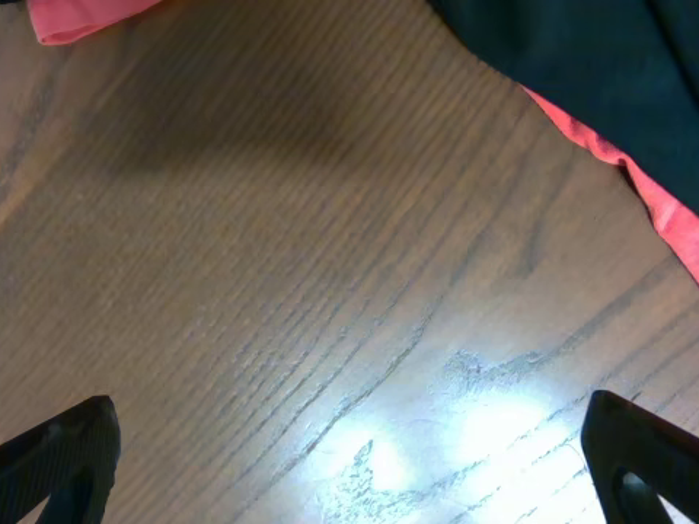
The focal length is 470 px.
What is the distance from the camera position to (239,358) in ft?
0.669

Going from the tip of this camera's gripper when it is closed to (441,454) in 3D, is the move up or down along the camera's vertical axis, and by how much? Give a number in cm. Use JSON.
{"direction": "down", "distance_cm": 5.1}

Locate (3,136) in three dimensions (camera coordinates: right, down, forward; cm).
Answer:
(-14.3, -5.2, 19.2)

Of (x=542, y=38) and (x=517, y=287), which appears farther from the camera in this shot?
(x=517, y=287)

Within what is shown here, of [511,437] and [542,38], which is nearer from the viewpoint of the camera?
[542,38]

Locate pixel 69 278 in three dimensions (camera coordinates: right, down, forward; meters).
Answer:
(-0.119, 0.007, 0.199)

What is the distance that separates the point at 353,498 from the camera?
212 mm

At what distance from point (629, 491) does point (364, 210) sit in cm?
14.0

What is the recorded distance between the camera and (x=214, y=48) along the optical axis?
18.9cm

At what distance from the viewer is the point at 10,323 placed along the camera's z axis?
0.659ft

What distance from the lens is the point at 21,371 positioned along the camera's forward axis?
0.203 metres

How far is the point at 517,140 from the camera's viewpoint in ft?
0.641

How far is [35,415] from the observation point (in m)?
0.206

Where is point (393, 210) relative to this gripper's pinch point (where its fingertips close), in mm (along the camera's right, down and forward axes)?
(19, -56, 103)

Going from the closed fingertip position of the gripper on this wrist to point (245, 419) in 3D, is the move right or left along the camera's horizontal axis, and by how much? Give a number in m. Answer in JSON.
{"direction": "left", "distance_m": 0.045}

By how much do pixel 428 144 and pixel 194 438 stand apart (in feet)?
0.533

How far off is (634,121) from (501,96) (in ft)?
0.170

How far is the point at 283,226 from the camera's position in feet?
0.649

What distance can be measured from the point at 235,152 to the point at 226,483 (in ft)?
0.478

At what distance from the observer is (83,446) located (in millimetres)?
85

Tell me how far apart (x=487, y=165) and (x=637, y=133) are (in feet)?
0.192

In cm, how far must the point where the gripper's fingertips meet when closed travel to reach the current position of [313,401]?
11.6

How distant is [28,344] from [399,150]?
179 millimetres

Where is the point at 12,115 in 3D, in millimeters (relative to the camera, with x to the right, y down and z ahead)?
(-139, -60, 191)

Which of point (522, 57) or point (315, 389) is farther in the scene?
point (315, 389)
